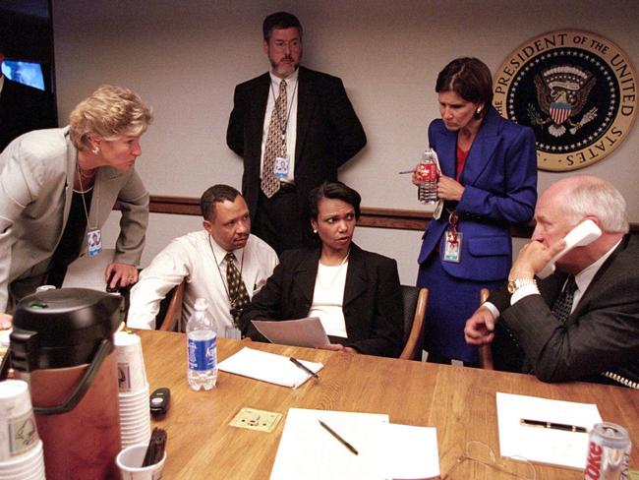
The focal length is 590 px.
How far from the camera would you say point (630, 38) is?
3236 mm

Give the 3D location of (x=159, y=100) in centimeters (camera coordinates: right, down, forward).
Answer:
(-114, -99, 420)

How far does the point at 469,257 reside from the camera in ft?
8.22

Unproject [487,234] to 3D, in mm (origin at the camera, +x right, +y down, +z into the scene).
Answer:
(711, -23, 2494)

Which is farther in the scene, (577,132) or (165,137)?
(165,137)

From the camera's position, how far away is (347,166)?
384cm

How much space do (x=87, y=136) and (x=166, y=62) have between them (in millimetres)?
2148

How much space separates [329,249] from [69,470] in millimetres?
1608

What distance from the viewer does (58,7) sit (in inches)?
168

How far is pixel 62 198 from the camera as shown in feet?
7.42

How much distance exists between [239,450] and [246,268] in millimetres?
1497

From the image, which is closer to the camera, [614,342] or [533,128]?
[614,342]

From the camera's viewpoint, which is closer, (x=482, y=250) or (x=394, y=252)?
(x=482, y=250)

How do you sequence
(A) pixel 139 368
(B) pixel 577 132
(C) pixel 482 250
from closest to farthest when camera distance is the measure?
(A) pixel 139 368, (C) pixel 482 250, (B) pixel 577 132

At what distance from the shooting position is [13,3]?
3.93 m

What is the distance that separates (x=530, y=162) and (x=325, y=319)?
1.06 m

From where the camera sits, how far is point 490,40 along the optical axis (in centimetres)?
345

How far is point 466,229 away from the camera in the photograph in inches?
99.0

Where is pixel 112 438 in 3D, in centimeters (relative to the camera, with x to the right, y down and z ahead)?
(-36, 35, 103)

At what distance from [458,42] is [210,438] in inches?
116

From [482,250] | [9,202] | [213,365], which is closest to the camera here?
[213,365]

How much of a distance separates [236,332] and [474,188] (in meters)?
1.14

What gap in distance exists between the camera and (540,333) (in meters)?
1.62
